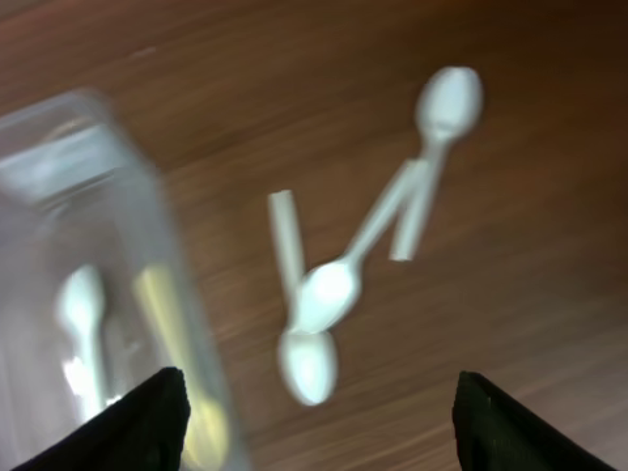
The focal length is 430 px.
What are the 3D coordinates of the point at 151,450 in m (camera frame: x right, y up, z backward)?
(-0.030, -0.040, -0.078)

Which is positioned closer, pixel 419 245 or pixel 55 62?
pixel 419 245

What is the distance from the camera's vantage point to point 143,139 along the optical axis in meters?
0.381

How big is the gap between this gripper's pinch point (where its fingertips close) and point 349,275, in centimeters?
23.8

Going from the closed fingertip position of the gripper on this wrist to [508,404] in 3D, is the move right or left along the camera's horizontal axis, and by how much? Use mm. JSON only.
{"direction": "right", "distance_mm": 33}

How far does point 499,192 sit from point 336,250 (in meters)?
0.139

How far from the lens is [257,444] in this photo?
31.1 centimetres

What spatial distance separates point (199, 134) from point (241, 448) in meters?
0.259

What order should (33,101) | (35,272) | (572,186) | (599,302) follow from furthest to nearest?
(33,101) > (35,272) > (572,186) > (599,302)

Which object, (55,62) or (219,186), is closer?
(219,186)

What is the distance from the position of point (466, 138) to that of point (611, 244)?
13.9 cm

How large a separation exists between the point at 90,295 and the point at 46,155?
11.3cm

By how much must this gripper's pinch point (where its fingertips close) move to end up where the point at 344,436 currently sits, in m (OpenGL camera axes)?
(0.021, -0.111, -0.212)

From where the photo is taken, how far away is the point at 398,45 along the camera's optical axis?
38.2cm

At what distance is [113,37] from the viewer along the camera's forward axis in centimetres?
41.2

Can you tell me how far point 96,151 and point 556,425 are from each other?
400 millimetres

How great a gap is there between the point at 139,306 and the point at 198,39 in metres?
0.253

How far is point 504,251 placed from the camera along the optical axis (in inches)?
12.92

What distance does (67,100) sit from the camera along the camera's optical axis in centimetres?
28.3

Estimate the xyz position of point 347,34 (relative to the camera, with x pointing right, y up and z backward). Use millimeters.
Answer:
(31, 185, -390)

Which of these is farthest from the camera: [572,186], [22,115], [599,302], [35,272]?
[35,272]

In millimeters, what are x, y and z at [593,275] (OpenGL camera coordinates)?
(213, -30, -318)

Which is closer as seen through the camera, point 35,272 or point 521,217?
point 521,217

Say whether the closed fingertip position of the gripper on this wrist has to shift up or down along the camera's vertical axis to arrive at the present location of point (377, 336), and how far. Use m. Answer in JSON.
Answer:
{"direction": "down", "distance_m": 0.042}

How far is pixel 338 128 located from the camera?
1.202ft

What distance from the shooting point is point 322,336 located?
0.323 metres

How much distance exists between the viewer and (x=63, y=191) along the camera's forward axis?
1.192ft
